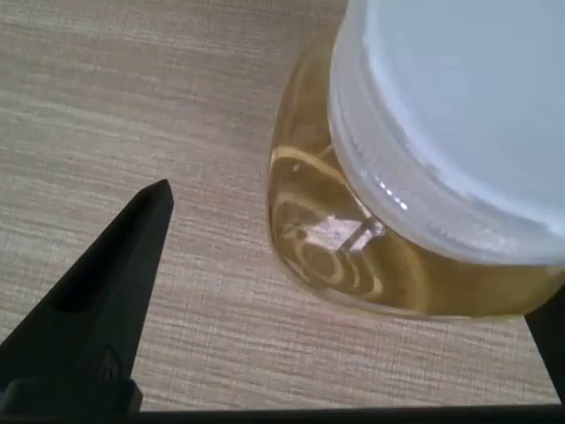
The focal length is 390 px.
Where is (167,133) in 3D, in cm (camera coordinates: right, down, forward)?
(-6.8, -4.7, 23.1)

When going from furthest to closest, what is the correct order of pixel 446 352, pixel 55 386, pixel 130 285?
pixel 446 352 > pixel 130 285 > pixel 55 386

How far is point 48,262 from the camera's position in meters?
0.220

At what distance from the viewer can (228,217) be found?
220mm

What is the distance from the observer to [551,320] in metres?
0.087

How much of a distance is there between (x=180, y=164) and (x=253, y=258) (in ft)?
0.231

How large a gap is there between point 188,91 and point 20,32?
0.390 ft

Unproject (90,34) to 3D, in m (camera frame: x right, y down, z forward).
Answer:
(-0.122, -0.113, 0.245)

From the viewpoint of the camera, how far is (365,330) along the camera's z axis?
207 millimetres

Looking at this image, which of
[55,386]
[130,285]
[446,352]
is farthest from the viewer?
[446,352]

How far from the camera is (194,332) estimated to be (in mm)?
210

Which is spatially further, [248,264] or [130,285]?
[248,264]

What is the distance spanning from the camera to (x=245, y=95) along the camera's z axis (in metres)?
0.233

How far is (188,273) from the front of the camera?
215 mm

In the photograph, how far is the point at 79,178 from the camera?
8.97 inches

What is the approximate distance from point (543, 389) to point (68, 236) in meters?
0.272

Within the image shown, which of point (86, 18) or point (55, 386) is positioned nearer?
point (55, 386)

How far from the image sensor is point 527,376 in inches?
7.90

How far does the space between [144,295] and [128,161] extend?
0.492 ft

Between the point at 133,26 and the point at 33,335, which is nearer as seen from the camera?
the point at 33,335

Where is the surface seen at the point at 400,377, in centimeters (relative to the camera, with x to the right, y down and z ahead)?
(6.3, 8.8, 20.2)

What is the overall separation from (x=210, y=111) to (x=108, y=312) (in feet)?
0.570

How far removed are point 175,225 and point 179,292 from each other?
0.123 ft
